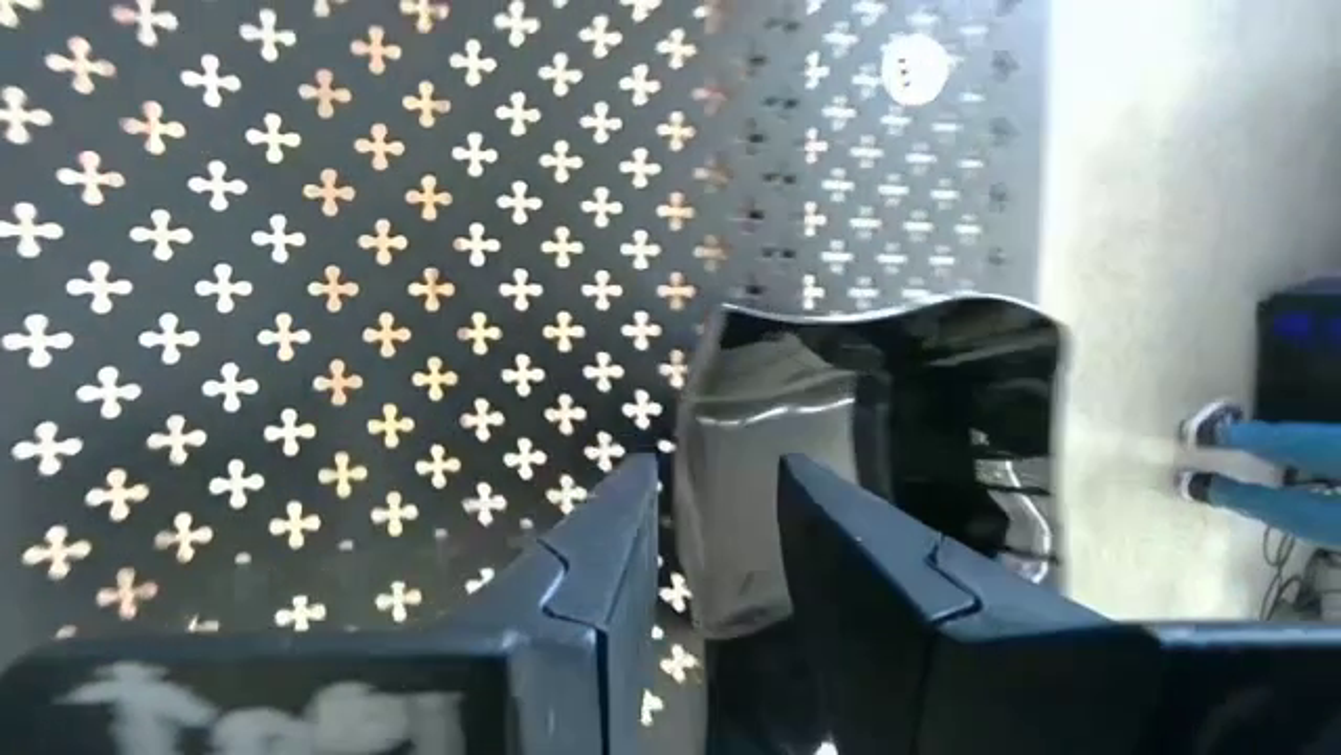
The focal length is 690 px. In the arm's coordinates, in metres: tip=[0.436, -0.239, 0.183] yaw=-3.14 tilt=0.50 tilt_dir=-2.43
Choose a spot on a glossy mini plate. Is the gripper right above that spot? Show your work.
Glossy mini plate: pixel (881, 451)
Where the gripper would land: (652, 456)
Gap right in the picture ≈ 0.054 m
Gap up in the picture ≈ -0.001 m
Picture right, in the arm's axes = (cos(yaw), sin(yaw)) = (cos(-3.14), sin(-3.14)) = (-1.000, -0.002)
Picture up, in the arm's axes = (-sin(yaw), cos(yaw)) = (0.002, -1.000)
Move = gap right · picture right + gap up · picture up = 0.054 · (-1.000, -0.002) + (-0.001) · (0.002, -1.000) = (-0.054, 0.001) m
New position = tip + move = (0.436, -0.239) + (-0.054, 0.001) = (0.382, -0.238) m
Length of the move = √((-0.054)² + 0.001²) = 0.054 m
Lined up (within 0.02 m)? 0.054 ≥ 0.02, so no
